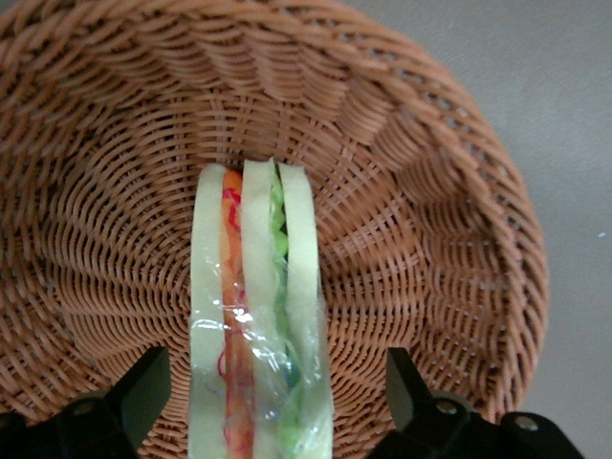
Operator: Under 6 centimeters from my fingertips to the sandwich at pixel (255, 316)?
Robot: Yes
